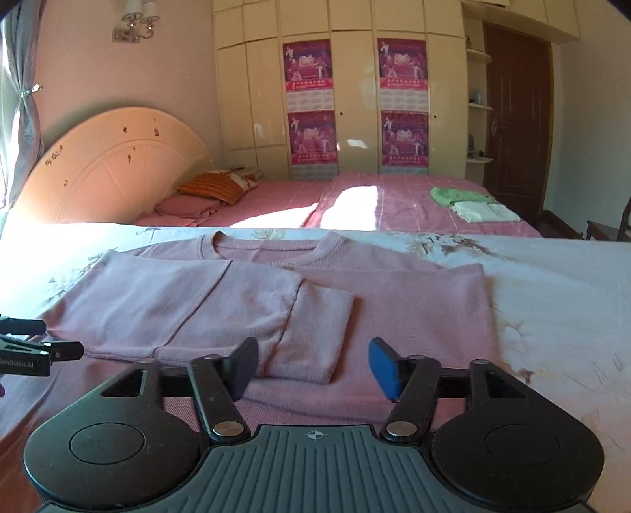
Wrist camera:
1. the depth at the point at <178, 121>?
159 cm.
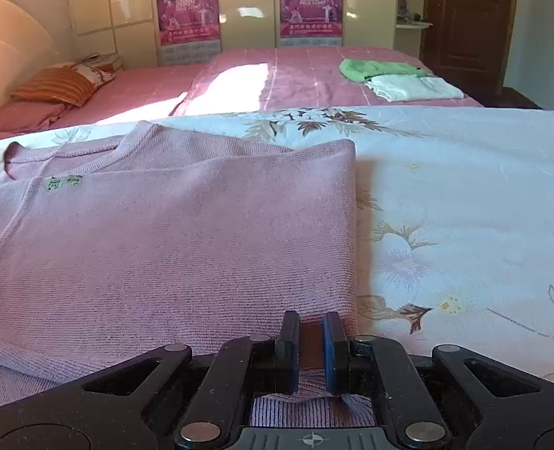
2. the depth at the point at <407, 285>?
17 cm.
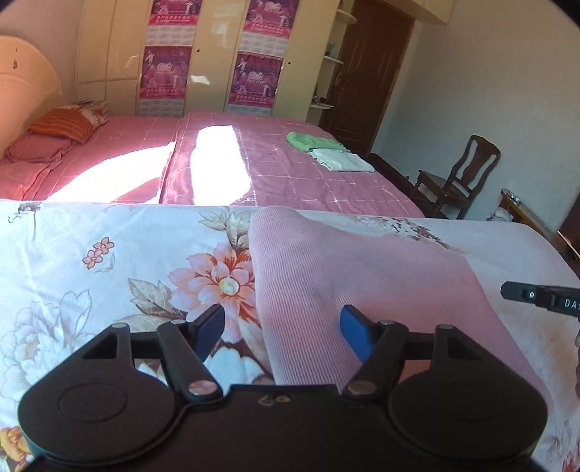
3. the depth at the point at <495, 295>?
28 cm.
